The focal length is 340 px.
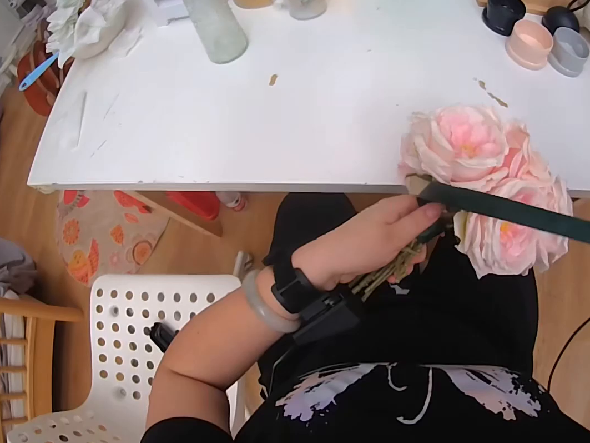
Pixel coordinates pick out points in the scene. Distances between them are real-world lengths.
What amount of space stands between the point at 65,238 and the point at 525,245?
1806 millimetres

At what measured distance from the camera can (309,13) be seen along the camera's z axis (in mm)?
505

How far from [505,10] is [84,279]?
1.712m

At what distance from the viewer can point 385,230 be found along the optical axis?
0.951 feet

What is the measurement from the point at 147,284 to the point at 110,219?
0.779 meters

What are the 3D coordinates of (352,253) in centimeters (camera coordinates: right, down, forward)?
(5.0, 2.8, 29.4)

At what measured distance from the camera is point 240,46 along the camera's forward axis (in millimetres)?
504

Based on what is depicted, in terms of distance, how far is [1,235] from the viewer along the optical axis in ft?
5.126

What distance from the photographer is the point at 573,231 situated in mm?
159

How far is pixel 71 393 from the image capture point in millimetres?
1223

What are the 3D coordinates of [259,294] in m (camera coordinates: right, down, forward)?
(-0.033, 0.068, 0.310)

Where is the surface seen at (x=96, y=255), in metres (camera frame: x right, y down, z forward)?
(-0.904, 0.165, 1.359)

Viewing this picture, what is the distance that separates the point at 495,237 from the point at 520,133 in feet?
0.299

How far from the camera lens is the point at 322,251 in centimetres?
29.8

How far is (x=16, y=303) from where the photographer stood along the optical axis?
98.6 cm

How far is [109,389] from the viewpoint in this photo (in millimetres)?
722

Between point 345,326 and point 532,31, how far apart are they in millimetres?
549
